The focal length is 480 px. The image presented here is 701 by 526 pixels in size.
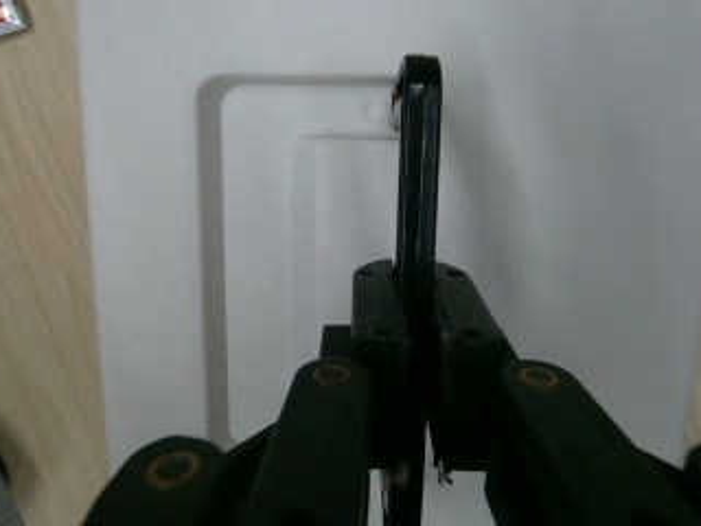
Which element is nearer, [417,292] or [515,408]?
[515,408]

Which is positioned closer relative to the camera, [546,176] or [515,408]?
[515,408]

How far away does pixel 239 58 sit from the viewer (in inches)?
6.68

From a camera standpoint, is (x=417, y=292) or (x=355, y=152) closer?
(x=417, y=292)

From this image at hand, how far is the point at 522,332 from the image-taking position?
0.590ft

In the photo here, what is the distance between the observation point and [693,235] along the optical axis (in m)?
0.17

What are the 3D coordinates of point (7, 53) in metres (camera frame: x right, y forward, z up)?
(-0.129, 0.180, 0.079)

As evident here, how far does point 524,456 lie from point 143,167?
0.546ft

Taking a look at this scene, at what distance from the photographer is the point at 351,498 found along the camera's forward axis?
50mm

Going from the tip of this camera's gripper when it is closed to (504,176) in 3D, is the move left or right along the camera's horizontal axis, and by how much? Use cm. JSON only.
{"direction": "right", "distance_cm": 4.5}

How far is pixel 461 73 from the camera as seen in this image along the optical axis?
0.546 ft

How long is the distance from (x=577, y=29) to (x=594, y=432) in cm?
15.4

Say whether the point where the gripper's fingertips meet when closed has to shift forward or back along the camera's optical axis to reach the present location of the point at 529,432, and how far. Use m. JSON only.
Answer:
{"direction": "back", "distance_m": 0.052}

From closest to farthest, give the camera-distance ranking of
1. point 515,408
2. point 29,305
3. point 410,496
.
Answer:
point 515,408, point 410,496, point 29,305

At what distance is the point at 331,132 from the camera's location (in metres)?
0.17

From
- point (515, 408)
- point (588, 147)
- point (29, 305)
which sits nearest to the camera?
point (515, 408)

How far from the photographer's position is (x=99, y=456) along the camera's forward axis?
0.20m

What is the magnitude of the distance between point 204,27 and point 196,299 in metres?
0.10

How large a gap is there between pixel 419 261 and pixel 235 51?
122 mm

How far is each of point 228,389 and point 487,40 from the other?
0.533ft

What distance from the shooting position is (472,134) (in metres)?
0.17

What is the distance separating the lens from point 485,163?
17.2 centimetres

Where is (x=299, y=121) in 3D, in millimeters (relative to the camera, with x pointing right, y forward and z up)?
(-18, 172, 51)

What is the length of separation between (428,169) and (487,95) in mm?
99

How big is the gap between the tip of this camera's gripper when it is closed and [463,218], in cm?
7.4

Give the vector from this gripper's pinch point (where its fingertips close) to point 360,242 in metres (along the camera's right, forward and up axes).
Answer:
(-0.007, 0.063, 0.014)

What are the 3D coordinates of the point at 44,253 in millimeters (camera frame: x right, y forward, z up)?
(-122, 191, 4)
